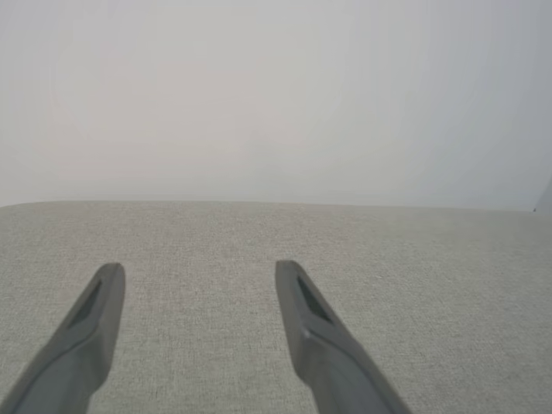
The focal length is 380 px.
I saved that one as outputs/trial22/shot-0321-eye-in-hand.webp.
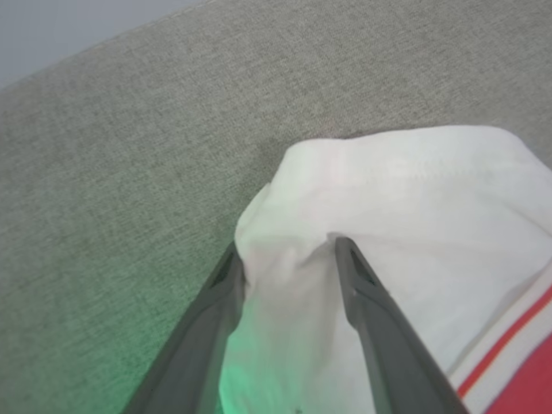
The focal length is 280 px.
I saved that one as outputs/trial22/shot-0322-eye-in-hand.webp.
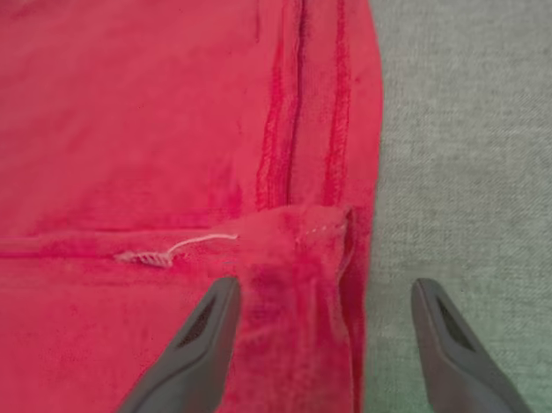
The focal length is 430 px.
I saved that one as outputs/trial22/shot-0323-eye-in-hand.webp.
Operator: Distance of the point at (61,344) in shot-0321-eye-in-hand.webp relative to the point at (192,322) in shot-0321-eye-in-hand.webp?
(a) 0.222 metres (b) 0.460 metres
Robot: a
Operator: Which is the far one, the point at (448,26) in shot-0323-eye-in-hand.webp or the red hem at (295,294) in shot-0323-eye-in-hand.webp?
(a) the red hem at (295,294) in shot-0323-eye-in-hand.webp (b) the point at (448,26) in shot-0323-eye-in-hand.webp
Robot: b
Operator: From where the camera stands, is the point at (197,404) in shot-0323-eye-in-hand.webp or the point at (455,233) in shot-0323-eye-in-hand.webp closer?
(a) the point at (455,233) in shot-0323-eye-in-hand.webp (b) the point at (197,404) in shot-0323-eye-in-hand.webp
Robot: b
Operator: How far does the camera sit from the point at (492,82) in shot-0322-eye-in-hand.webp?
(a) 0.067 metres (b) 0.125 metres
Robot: b
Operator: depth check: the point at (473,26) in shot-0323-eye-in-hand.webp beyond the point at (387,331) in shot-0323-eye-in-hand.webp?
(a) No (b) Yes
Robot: b
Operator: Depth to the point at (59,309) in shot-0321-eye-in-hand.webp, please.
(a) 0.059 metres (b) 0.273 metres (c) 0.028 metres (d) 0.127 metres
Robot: b
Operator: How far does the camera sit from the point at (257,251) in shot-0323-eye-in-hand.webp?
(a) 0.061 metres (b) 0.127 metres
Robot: b
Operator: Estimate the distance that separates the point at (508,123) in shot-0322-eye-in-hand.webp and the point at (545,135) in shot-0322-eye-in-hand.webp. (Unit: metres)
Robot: 0.018 metres
